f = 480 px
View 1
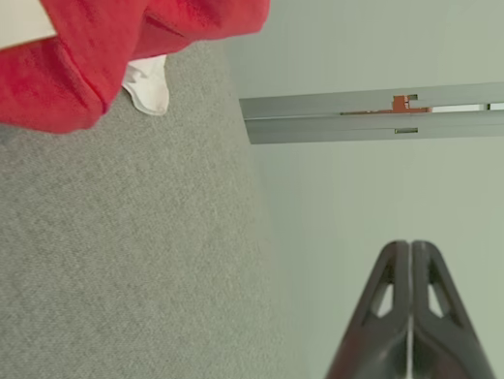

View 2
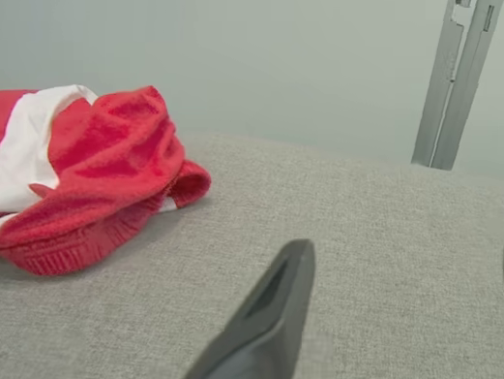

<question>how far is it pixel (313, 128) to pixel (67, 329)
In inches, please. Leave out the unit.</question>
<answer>22.9</answer>
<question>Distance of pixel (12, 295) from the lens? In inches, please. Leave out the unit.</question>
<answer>10.9</answer>
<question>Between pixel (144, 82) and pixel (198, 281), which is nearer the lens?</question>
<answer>pixel (198, 281)</answer>
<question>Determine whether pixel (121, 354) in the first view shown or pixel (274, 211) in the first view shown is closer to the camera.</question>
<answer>pixel (121, 354) in the first view shown</answer>
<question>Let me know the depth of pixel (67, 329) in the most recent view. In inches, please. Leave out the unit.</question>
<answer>10.0</answer>
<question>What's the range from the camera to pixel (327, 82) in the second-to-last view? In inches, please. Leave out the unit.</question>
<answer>27.1</answer>
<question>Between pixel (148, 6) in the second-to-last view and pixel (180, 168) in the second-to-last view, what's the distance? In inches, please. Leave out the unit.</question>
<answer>5.2</answer>
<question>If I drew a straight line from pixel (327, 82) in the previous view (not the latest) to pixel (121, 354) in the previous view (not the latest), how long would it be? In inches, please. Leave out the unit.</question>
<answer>21.0</answer>
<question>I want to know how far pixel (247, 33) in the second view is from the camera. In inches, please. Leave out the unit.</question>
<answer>29.1</answer>
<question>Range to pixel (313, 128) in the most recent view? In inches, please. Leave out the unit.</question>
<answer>30.7</answer>
